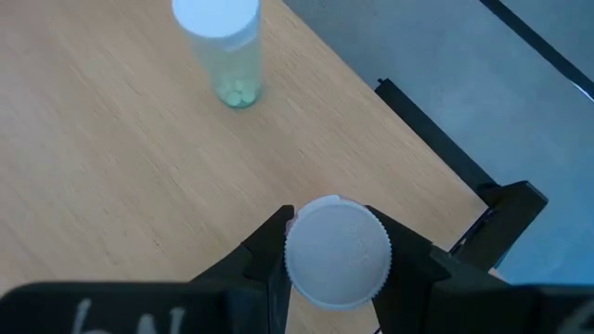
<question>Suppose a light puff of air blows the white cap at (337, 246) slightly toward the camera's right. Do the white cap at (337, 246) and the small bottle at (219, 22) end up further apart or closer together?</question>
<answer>Further apart</answer>
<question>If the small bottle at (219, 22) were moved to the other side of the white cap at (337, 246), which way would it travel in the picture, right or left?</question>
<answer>Right</answer>
